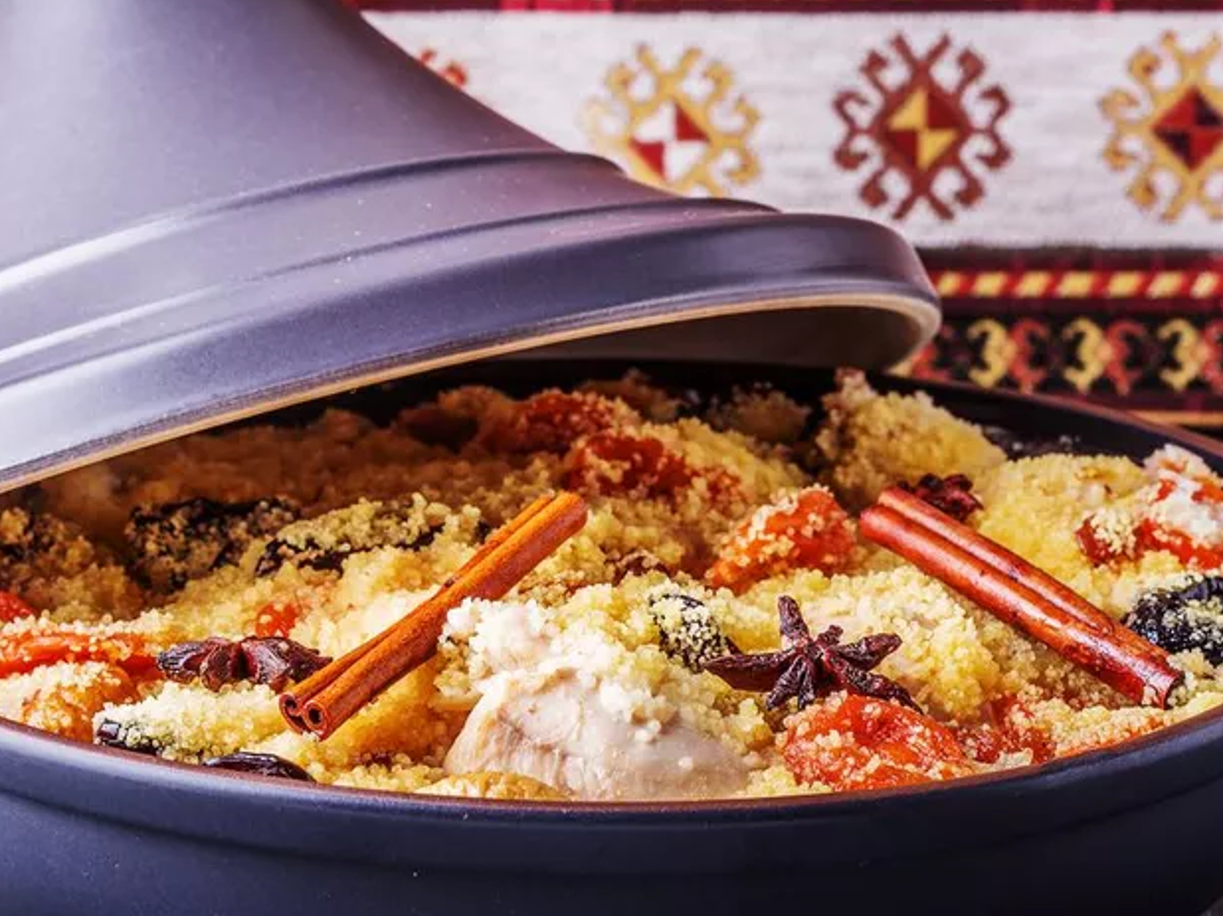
Question: Give me the range from the camera to the cooked carrot piece at column 52, row 653.
a: 42.0 inches b: 80.0 inches c: 22.1 inches
Answer: c

Question: what depth is the cinnamon stick at column 1024, row 596 at
a: 5.9 inches b: 44.0 inches c: 11.6 inches d: 22.6 inches
Answer: d

Question: distance camera the cooked chicken piece at column 590, row 742
a: 9.7 inches b: 20.1 inches c: 4.7 inches d: 2.3 inches
Answer: b

Question: Measure the cinnamon stick at column 1024, row 596 to the cooked chicken piece at column 590, row 742, straight line.
a: 7.8 inches b: 4.2 inches
Answer: b

Question: How far is the cooked carrot piece at column 52, row 653 to the star anise at column 812, row 665?
a: 11.3 inches b: 5.9 inches
Answer: b

Question: Is it the surface at column 707, row 117 or the black dried fruit at column 347, row 539 that's closer to the camera?
a: the surface at column 707, row 117 b: the black dried fruit at column 347, row 539
Answer: b

Question: At what distance from the camera does the star anise at column 812, row 665 appear?
a: 21.1 inches b: 34.3 inches
Answer: a

Question: What distance separates the surface at column 412, row 649 from the camera?
a: 42.5 inches b: 5.2 inches c: 21.2 inches d: 10.5 inches
Answer: c

